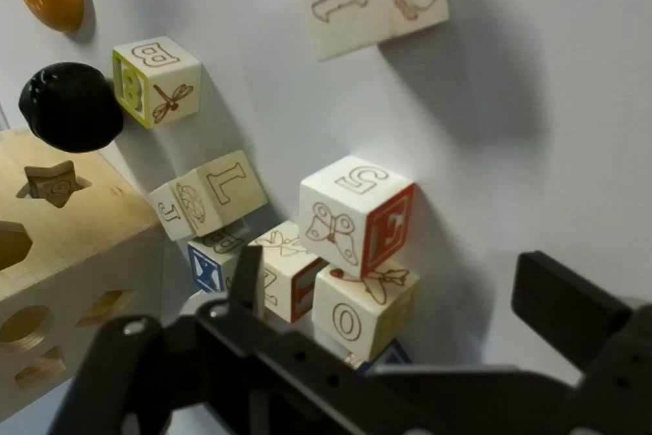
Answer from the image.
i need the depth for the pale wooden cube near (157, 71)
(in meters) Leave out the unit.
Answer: 0.221
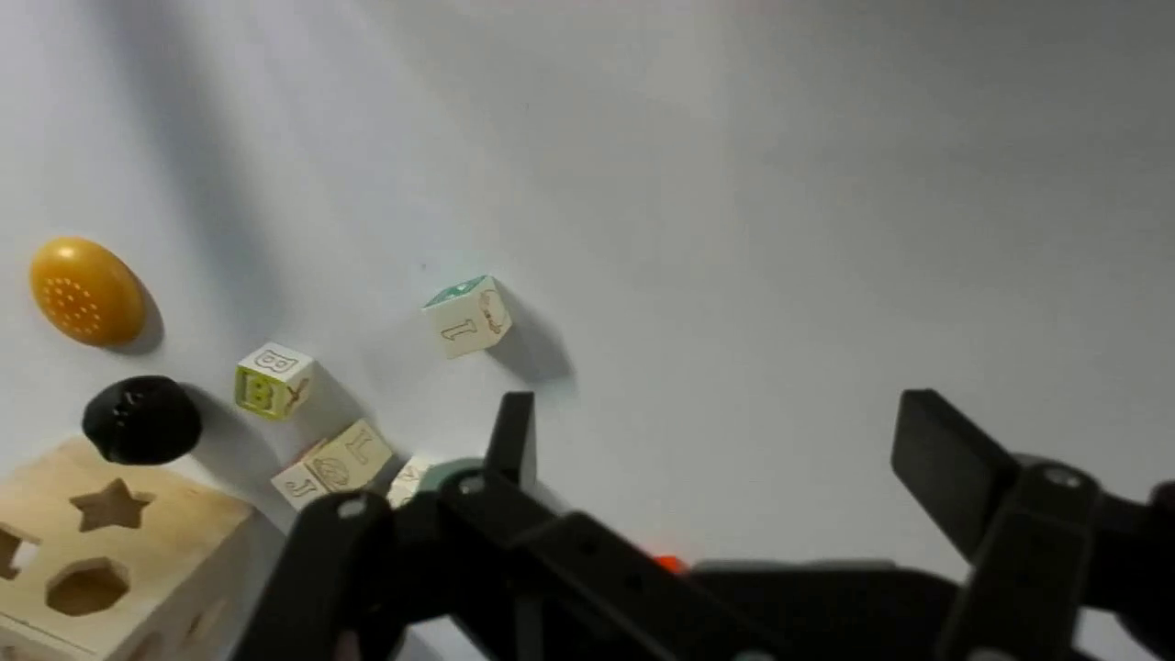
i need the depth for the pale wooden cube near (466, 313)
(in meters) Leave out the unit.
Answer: 0.340
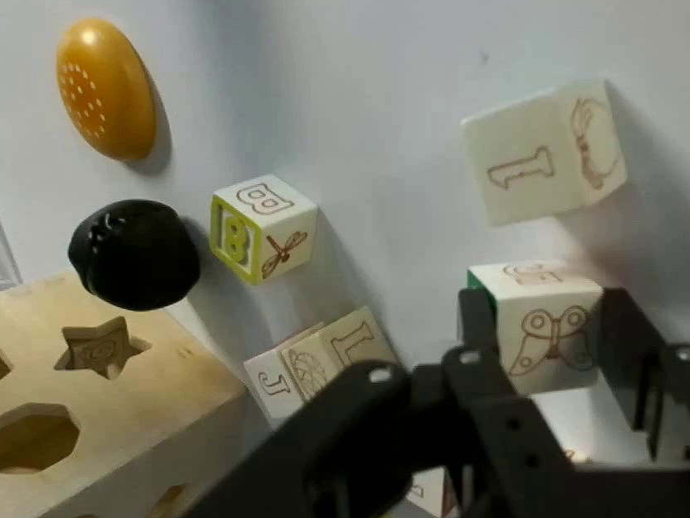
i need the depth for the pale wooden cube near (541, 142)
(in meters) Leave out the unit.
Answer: 0.153
